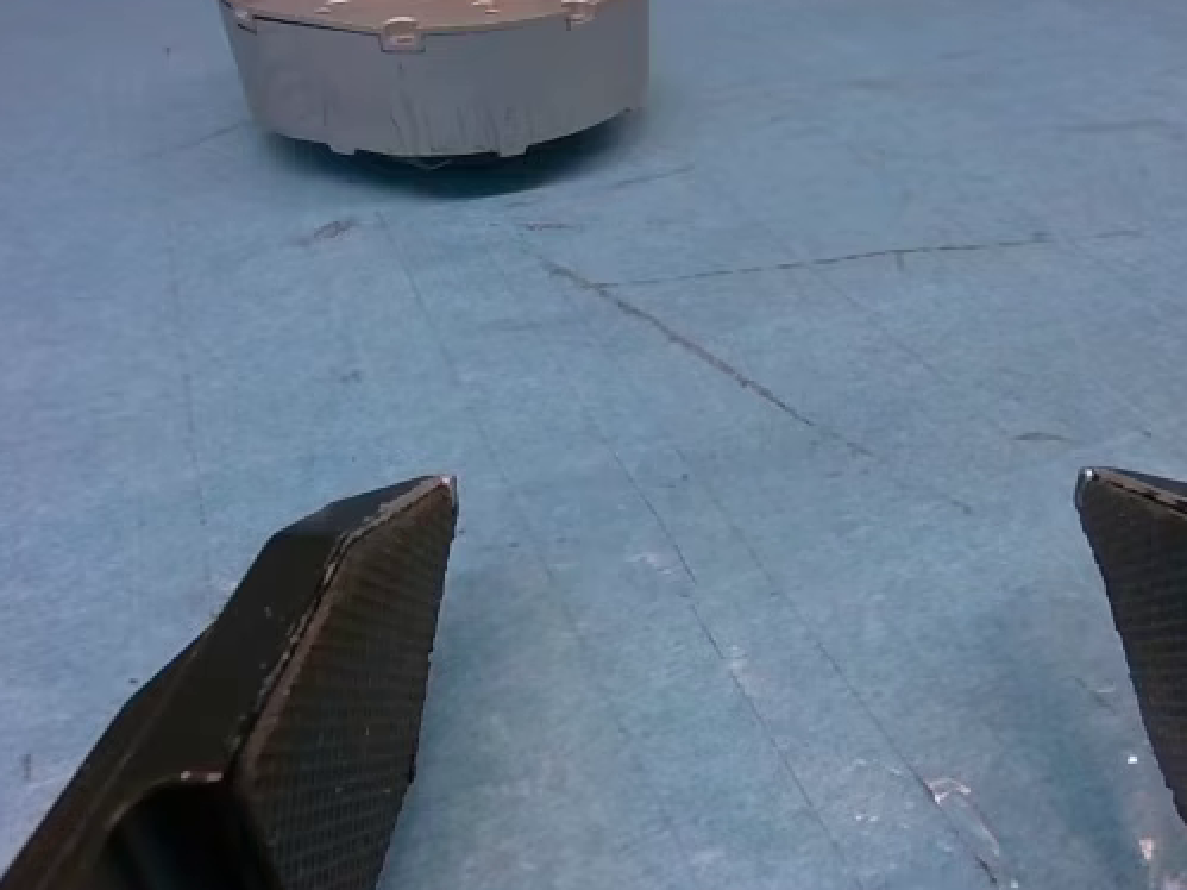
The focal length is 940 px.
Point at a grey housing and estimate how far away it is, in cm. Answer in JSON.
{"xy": [396, 24], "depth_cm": 17.4}
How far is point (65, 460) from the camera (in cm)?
12.8
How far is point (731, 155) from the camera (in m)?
0.215
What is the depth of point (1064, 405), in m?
0.149
